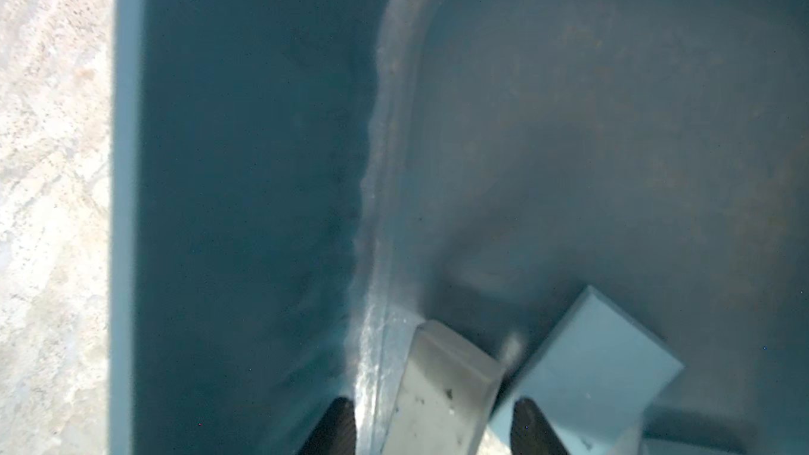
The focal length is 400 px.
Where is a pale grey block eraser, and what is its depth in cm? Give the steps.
Location: (442, 417)
Endpoints: (392, 412), (479, 441)
Size in pixels = sqrt((479 - 392)^2 + (441 - 412)^2) = 92 px
True size ≈ 2.5 cm
Distance from the camera = focal length * true size / size in pixels = 400 * 2.5 / 92 = 10.9 cm
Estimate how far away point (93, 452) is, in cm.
16.7
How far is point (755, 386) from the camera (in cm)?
9.7
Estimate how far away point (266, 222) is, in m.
0.087
